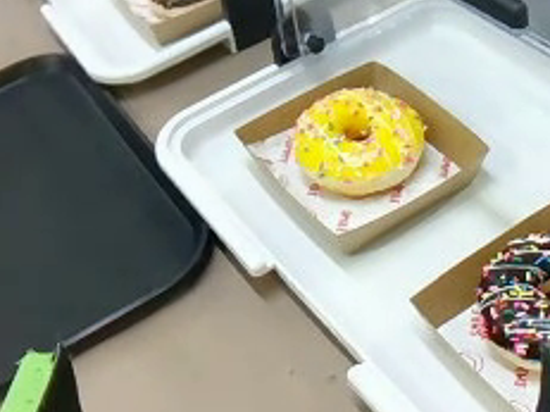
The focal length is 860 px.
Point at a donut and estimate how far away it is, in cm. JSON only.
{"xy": [358, 146], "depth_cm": 59.9}
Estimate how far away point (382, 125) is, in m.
0.61
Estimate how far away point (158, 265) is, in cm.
57.6
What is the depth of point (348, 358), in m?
0.51
